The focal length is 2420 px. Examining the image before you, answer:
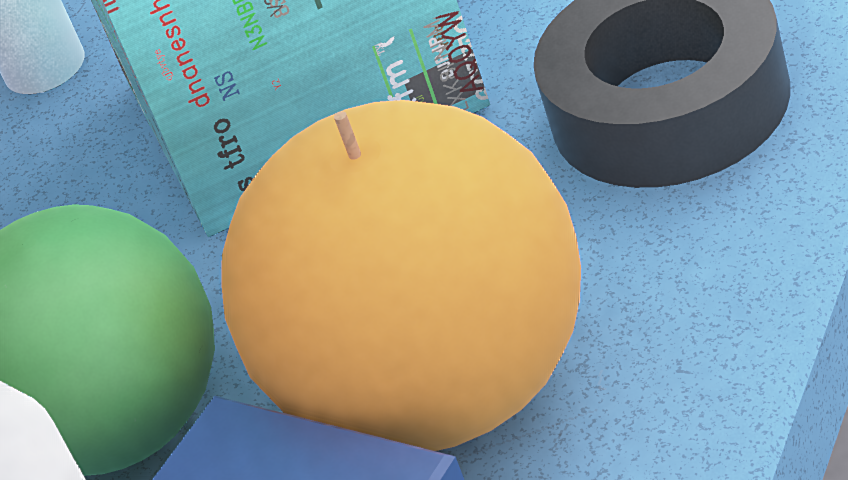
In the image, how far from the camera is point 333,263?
1.491ft

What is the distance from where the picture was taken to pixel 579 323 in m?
0.51

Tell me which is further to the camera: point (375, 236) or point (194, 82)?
point (194, 82)

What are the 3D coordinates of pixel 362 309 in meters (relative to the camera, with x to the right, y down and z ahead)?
(-0.012, 0.013, 0.453)

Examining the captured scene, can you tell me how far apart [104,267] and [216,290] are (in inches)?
2.71

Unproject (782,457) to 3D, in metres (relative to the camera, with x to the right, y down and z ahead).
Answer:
(0.070, 0.043, 0.475)

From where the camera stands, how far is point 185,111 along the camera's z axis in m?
0.54

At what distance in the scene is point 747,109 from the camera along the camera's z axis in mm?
531

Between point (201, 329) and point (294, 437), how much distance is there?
0.04 metres

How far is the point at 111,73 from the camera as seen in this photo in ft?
2.05

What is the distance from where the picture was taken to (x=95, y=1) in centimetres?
56.9

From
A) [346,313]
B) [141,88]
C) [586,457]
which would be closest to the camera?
[346,313]

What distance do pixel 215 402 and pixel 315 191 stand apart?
0.05 meters

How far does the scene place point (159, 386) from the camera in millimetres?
489

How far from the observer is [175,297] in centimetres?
49.2

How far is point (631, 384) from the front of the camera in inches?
19.52

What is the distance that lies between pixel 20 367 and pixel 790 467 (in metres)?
0.15

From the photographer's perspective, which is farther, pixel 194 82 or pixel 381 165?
pixel 194 82

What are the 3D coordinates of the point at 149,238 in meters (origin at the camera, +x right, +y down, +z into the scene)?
(-0.057, 0.000, 0.498)

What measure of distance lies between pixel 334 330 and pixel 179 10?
10.5 cm

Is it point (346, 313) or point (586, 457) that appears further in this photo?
point (586, 457)

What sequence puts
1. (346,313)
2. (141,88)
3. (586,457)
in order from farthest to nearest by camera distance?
(141,88), (586,457), (346,313)

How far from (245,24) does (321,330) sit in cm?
10.5
